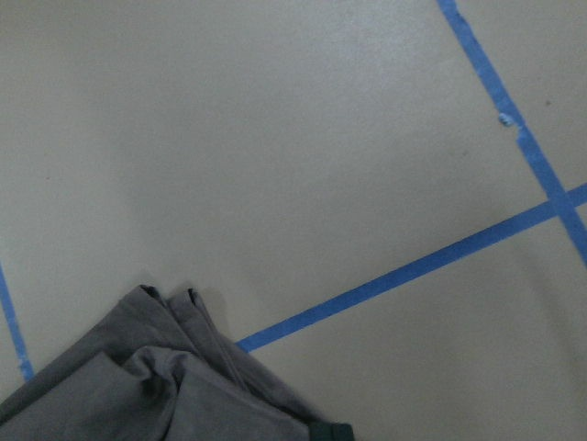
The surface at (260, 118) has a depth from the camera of 30 centimetres.
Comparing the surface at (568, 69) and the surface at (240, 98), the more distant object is the surface at (240, 98).
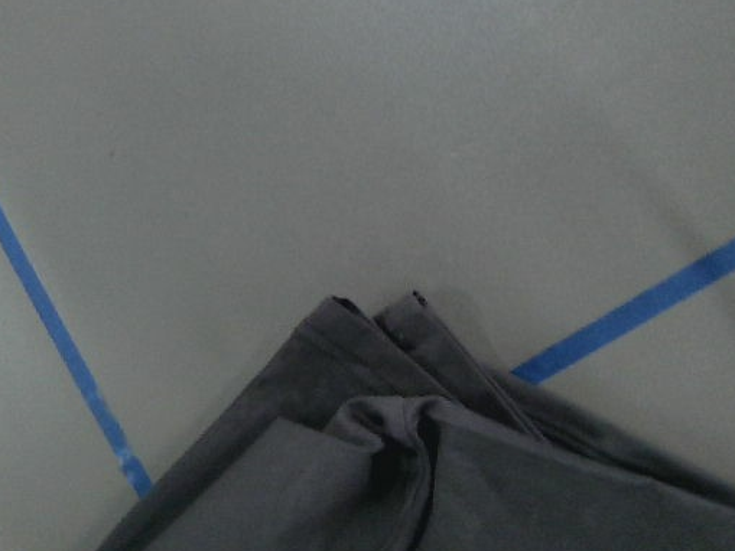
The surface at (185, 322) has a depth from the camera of 31 centimetres.
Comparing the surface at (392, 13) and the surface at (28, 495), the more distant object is the surface at (28, 495).
